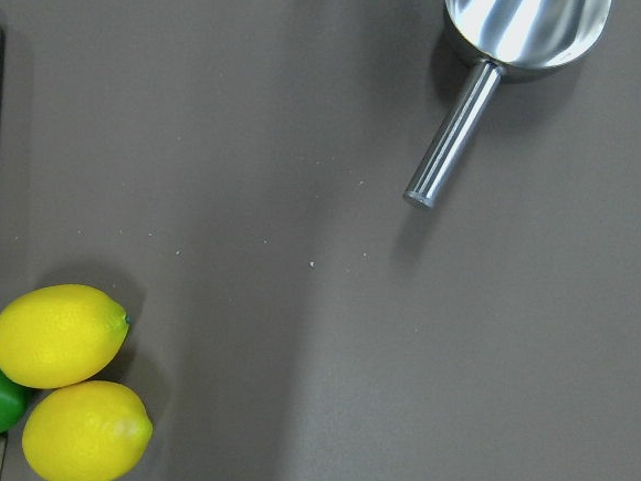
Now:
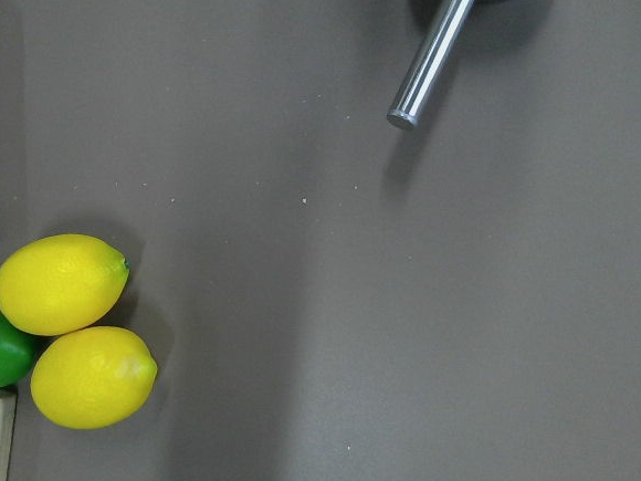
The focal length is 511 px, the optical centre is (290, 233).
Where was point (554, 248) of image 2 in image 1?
[561, 331]
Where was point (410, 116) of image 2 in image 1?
[427, 199]
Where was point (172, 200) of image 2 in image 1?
[177, 253]
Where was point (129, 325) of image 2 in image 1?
[127, 378]
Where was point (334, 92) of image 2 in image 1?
[348, 156]
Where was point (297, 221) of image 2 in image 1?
[303, 284]
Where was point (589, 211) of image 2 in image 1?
[599, 297]
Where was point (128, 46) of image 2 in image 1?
[141, 92]
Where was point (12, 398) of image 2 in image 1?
[1, 443]
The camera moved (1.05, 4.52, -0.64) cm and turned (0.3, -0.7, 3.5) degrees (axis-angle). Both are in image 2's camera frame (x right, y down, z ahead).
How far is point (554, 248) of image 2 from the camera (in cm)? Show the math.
Match in image 1: (561, 331)
Lens distortion: small
With the camera's turn undone = (561, 331) rotated by (-0.3, 0.7, -3.5) degrees = (575, 317)
Shift in y = 317 − 248 = 69 px
Pixels from centre = 317 − 233 = 84 px
Depth = (focal length × move down − pixels from centre × move ahead) / shift = (511 × 4.52 − 84 × (-0.64)) / 69 = (2309.72 − (-53.76)) / 69 = 2363.48 / 69 = 34.3 cm
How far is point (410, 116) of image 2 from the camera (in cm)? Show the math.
Match in image 1: (427, 199)
Lens distortion: small
With the camera's turn undone = (427, 199) rotated by (-0.3, 0.7, -3.5) degrees = (431, 193)
Shift in y = 193 − 116 = 77 px
Pixels from centre = 193 − 233 = -40 px
Depth = (focal length × move down − pixels from centre × move ahead) / shift = (511 × 4.52 − (-40) × (-0.64)) / 77 = (2309.72 − 25.6) / 77 = 2284.12 / 77 = 29.7 cm
